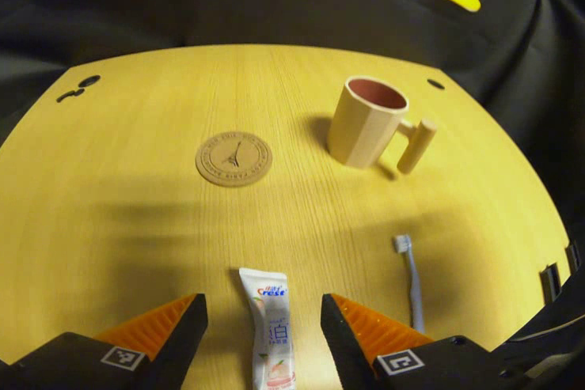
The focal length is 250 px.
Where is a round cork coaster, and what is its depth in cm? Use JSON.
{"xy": [233, 156], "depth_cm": 28.7}
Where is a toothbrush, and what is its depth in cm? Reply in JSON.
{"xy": [401, 241], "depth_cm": 23.0}
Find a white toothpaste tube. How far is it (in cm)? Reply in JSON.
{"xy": [264, 285], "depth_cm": 18.8}
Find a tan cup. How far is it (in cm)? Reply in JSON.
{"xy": [362, 138], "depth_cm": 26.1}
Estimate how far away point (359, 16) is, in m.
0.462
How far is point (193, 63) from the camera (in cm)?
46.1
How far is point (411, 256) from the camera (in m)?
0.221
